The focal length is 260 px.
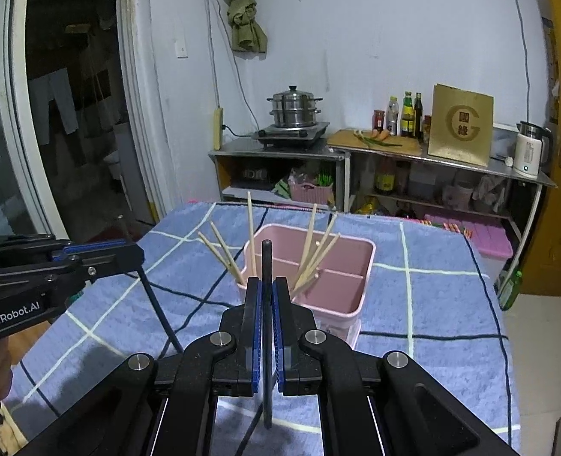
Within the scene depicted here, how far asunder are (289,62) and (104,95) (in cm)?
224.7

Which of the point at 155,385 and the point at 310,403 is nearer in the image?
the point at 155,385

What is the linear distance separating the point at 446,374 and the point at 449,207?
1.286 m

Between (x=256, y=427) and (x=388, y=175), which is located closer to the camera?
(x=256, y=427)

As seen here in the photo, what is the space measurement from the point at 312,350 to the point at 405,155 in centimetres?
112.1

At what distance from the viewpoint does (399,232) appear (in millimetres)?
543

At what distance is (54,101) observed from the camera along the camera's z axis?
1.609 m

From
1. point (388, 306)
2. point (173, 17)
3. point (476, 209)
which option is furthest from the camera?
point (476, 209)

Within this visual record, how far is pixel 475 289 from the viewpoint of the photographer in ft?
1.210

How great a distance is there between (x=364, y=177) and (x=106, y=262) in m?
1.494

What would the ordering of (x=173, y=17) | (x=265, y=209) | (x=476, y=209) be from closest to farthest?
1. (x=265, y=209)
2. (x=173, y=17)
3. (x=476, y=209)

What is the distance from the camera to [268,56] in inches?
57.15

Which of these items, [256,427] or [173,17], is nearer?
[256,427]

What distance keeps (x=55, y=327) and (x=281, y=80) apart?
1.696 metres

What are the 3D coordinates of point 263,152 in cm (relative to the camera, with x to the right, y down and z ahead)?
(-8.1, -37.4, 127.5)

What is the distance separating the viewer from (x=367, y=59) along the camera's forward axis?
4.064 feet

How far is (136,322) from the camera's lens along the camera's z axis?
0.372m

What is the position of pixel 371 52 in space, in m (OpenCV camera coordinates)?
(0.541, -0.997, 1.204)

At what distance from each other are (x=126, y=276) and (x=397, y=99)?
153.0 centimetres

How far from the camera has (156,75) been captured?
3.183 ft

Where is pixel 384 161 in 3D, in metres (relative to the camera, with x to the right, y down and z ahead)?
(0.588, -0.366, 1.376)

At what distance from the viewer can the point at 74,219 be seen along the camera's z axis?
7.617 ft

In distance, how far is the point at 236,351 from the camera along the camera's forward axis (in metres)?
0.076
